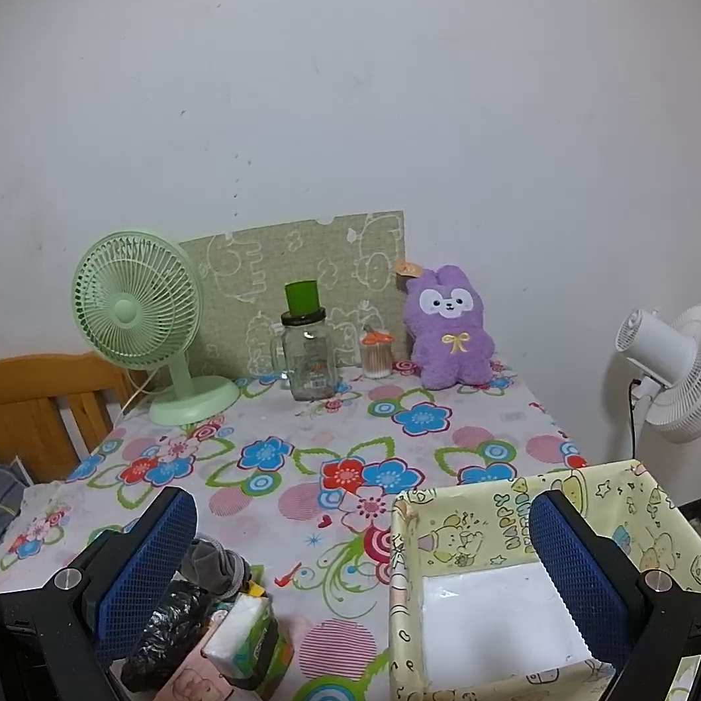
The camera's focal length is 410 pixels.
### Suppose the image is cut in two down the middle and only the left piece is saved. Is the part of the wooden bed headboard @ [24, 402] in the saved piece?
Yes

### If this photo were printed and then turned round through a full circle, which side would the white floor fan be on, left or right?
Right

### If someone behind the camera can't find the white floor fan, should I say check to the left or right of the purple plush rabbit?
Right

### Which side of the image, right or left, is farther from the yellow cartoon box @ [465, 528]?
Left

